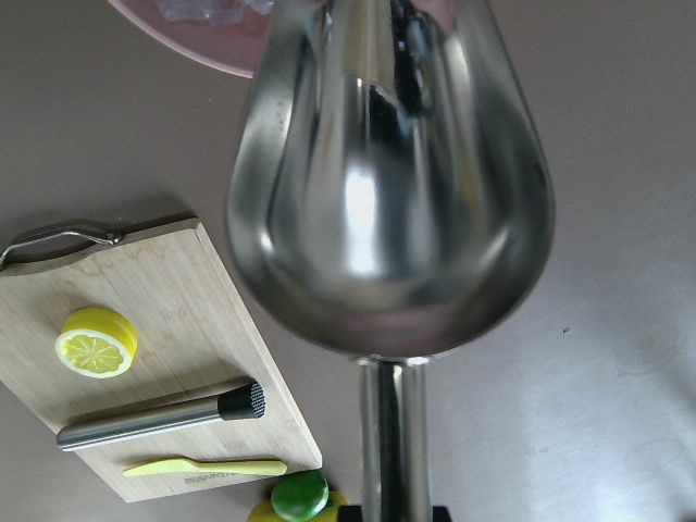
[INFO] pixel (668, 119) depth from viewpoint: 34.6 cm.
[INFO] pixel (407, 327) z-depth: 11.5 cm.
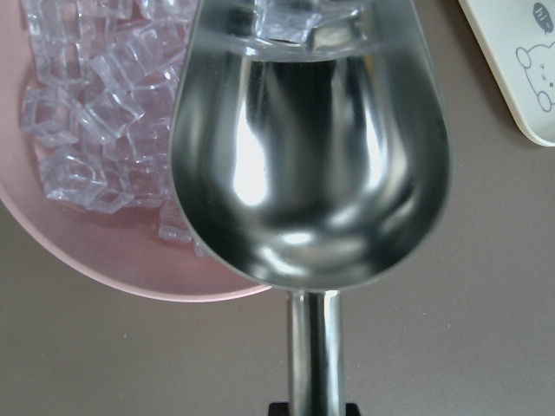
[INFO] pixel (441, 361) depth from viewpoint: 30.6 cm.
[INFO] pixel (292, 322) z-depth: 10.2 cm.
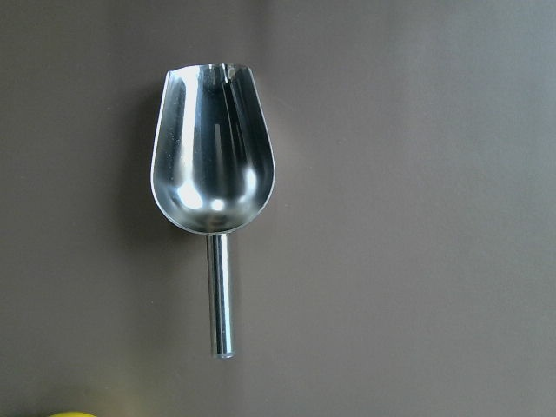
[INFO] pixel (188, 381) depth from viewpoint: 36.4 cm.
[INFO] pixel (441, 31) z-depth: 34.0 cm.
